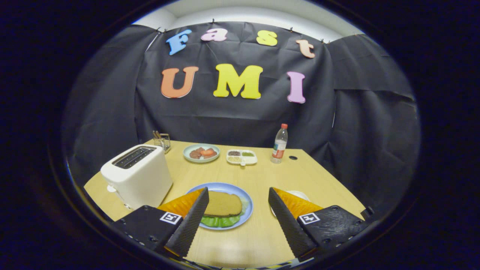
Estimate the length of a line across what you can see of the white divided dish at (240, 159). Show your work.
Physical span ≈ 16.4 cm
Opposite edges: (226, 157), (256, 158)
Span in the image = sqrt((256 - 226)^2 + (158 - 157)^2) = 30 px
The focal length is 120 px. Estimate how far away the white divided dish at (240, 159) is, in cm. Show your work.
Distance from the camera = focal length * physical span / span in the image = 120 * 16.4 / 30 = 65.6 cm
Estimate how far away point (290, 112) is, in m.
0.915
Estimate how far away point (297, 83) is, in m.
0.833
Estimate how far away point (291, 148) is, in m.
1.009
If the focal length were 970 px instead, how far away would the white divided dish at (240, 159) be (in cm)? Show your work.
Distance from the camera = focal length * physical span / span in the image = 970 * 16.4 / 30 = 530.3 cm
